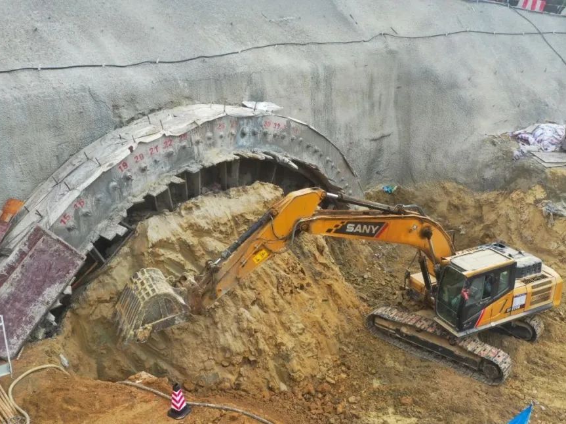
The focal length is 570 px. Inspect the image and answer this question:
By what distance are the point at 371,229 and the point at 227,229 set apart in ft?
8.40

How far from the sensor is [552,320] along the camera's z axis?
11214 mm

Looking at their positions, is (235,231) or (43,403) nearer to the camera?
(43,403)

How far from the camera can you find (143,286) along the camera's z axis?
835 cm

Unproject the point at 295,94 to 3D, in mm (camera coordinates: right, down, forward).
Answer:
(286, -2682, 12945)

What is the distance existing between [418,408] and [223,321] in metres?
3.36

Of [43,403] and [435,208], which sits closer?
[43,403]

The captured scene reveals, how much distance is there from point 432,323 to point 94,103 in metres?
7.10

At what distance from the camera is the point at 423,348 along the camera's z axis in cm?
1037

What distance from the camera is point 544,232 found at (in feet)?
43.3

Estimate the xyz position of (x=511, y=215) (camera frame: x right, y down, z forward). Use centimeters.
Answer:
(561, 8, 1379)

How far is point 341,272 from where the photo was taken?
12.5 m

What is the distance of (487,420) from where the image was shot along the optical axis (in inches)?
340

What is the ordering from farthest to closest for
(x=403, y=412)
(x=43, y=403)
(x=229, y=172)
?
(x=229, y=172) > (x=403, y=412) > (x=43, y=403)

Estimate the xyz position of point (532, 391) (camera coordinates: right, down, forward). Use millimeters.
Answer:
(4184, 3018, 9398)

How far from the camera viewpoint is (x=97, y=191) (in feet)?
28.7

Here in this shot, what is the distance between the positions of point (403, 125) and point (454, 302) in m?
6.84

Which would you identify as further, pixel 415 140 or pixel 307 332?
pixel 415 140

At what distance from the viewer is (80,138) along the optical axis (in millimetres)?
9734

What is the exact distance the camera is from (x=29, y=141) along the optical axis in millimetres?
9126

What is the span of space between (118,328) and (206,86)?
5.20 metres

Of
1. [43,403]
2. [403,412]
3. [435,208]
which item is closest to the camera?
[43,403]

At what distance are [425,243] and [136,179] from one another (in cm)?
499
